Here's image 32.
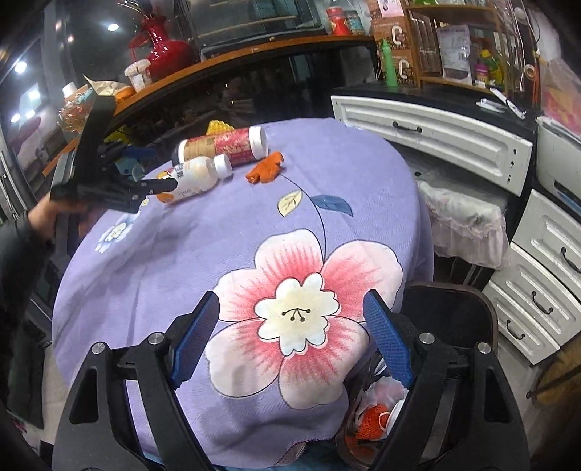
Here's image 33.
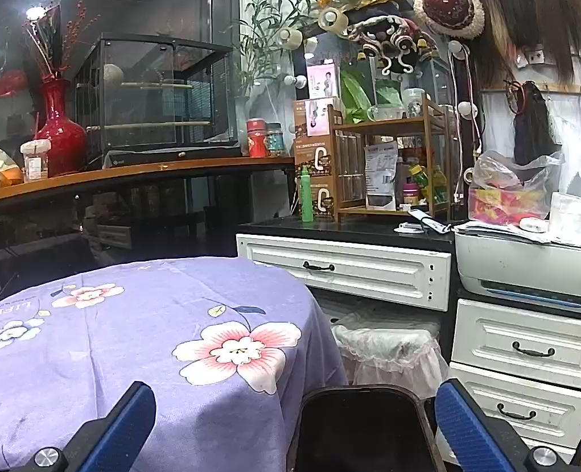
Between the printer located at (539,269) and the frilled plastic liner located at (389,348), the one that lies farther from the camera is the frilled plastic liner.
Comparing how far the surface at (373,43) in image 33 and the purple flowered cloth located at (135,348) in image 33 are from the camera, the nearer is the purple flowered cloth located at (135,348) in image 33.
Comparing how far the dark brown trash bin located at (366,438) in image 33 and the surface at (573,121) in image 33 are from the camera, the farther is the surface at (573,121) in image 33.
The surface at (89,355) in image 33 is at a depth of 0.38m.
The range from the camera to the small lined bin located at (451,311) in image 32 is 0.30m.
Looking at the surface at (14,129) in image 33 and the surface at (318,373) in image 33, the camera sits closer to the surface at (318,373) in image 33.
